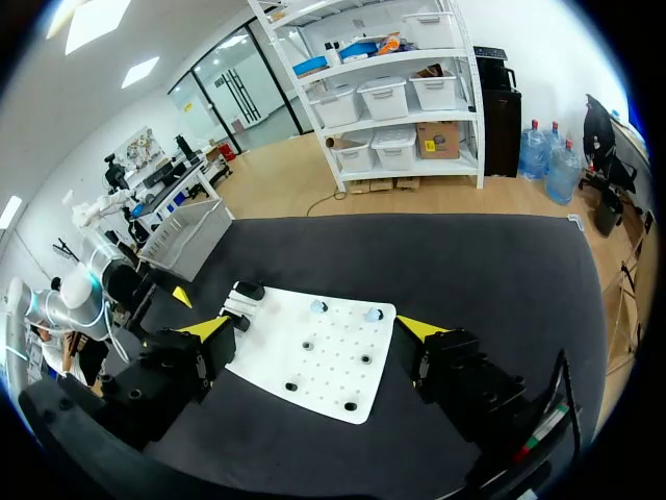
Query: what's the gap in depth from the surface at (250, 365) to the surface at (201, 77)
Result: 2.55 metres
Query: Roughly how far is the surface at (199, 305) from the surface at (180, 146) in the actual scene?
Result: 3.56 metres
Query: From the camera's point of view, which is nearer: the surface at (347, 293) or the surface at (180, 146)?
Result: the surface at (347, 293)
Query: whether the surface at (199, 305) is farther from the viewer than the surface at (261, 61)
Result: no
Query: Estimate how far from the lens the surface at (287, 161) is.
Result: 2.84 metres
